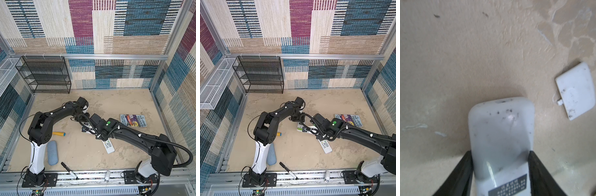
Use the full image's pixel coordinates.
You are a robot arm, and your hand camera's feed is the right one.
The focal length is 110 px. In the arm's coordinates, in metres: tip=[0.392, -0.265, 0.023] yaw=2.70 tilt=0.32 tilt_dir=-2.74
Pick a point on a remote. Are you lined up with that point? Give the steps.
Remote: pixel (500, 135)
Spot straight below the gripper: (499, 158)
Offset right in the image ≈ 0.000 m
Offset up in the image ≈ 0.024 m
Image right, in the arm's axes = (cos(yaw), sin(yaw)) = (cos(2.70), sin(2.70)) = (-0.904, 0.427)
Image up, in the arm's axes = (-sin(yaw), cos(yaw)) = (-0.427, -0.904)
Move = offset right · image right + offset up · image up = 0.000 · (-0.904, 0.427) + 0.024 · (-0.427, -0.904) = (-0.010, -0.022) m
Target = tip + move = (0.392, -0.265) + (-0.010, -0.022) = (0.382, -0.287) m
Length of the move = √((-0.010)² + (-0.022)²) = 0.024 m
Lined up (within 0.02 m)? 0.024 ≥ 0.02, so no
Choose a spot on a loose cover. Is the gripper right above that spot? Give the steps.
Loose cover: pixel (576, 92)
Spot straight below the gripper: (499, 158)
Offset right in the image ≈ 0.079 m
Offset up in the image ≈ 0.048 m
Image right, in the arm's axes = (cos(yaw), sin(yaw)) = (cos(2.70), sin(2.70)) = (-0.904, 0.427)
Image up, in the arm's axes = (-sin(yaw), cos(yaw)) = (-0.427, -0.904)
Move = offset right · image right + offset up · image up = 0.079 · (-0.904, 0.427) + 0.048 · (-0.427, -0.904) = (-0.092, -0.010) m
Target = tip + move = (0.392, -0.265) + (-0.092, -0.010) = (0.300, -0.275) m
Length of the move = √((-0.092)² + (-0.010)²) = 0.093 m
Lined up (within 0.02 m)? 0.093 ≥ 0.02, so no
